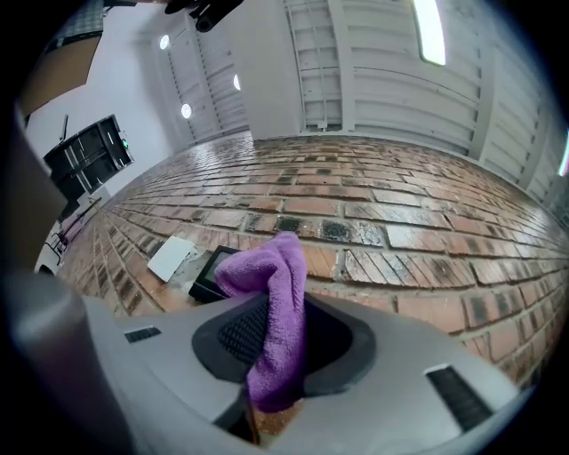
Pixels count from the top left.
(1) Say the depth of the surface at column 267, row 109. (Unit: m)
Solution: 0.78 m
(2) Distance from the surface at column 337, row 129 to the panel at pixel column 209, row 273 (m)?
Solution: 1.39 m
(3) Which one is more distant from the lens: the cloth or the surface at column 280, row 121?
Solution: the surface at column 280, row 121
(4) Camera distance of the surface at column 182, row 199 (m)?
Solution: 0.39 m
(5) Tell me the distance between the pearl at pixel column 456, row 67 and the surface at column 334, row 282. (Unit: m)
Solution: not in the image
